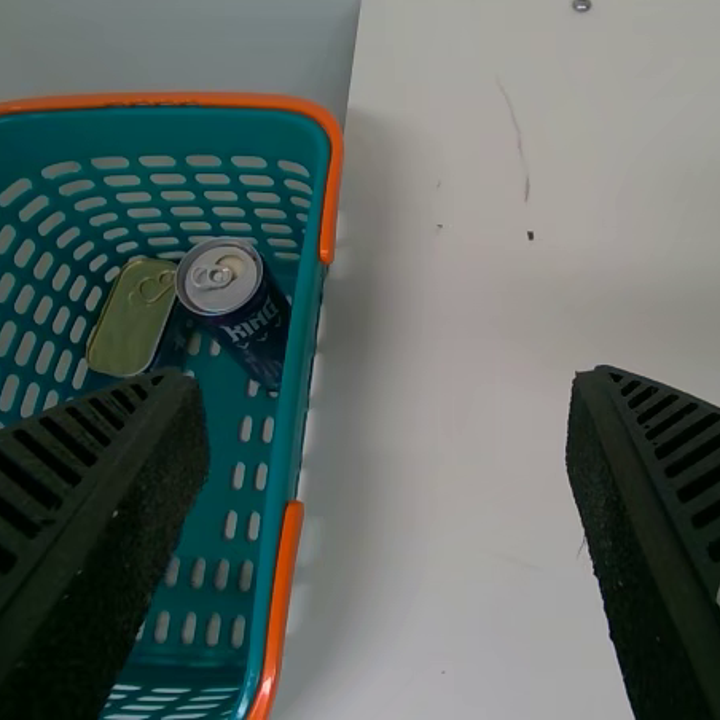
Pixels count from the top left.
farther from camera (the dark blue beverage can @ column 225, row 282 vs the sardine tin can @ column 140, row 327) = sardine tin can
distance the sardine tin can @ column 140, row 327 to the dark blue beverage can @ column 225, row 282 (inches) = 6
